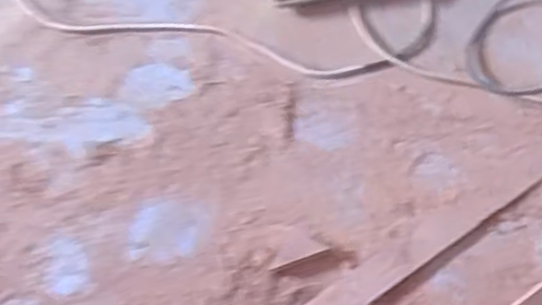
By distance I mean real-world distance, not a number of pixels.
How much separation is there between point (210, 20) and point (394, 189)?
0.38 meters

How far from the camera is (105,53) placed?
3.710 feet

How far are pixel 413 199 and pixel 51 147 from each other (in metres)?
0.52

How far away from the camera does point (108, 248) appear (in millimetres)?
1030

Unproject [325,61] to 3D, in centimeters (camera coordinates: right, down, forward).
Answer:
(8.1, -13.6, 108.6)

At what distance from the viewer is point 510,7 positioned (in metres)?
1.07

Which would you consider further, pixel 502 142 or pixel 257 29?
pixel 257 29

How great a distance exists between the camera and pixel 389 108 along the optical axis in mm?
1047

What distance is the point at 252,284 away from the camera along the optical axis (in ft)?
3.21

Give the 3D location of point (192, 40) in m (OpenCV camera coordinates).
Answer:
(-0.117, -0.171, 1.128)

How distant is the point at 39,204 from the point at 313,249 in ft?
1.25

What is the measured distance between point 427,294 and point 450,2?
1.465ft

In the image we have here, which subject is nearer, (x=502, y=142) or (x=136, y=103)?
(x=502, y=142)

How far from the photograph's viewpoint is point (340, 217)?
1.00 m

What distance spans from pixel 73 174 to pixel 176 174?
0.14 m

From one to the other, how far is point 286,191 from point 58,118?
35.3 centimetres

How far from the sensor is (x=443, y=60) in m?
1.07

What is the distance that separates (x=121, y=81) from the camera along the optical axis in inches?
44.03

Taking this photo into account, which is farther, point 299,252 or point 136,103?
point 136,103

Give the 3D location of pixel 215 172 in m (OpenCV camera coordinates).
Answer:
(-0.075, 0.028, 1.039)

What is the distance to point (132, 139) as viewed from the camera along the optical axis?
107.7 centimetres
